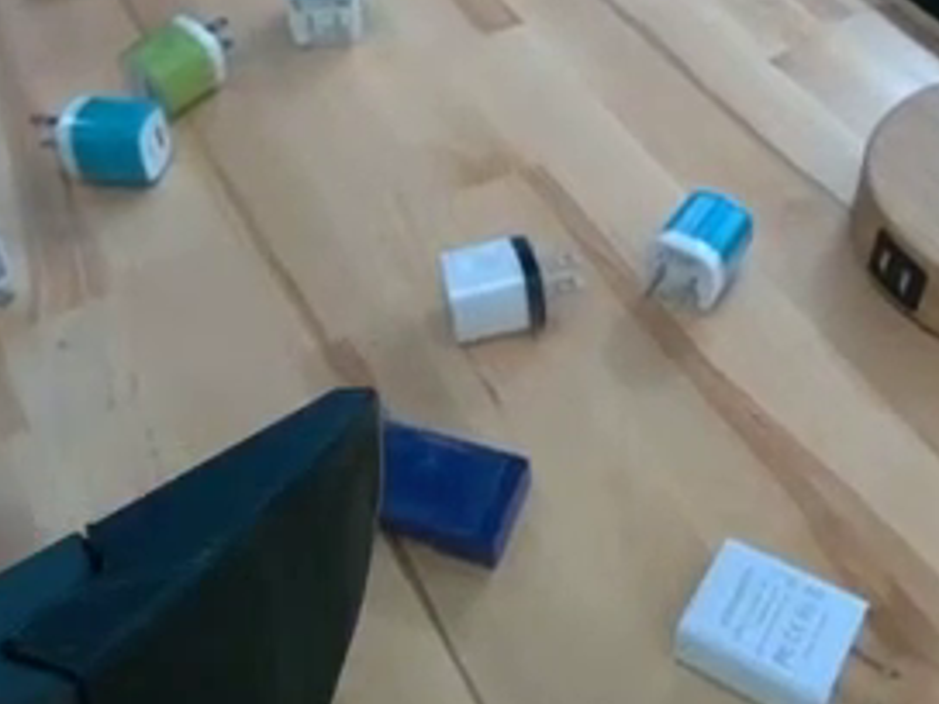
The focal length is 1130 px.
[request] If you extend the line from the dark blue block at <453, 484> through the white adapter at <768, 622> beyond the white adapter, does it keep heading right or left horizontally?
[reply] right
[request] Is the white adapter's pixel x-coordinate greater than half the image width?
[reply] yes
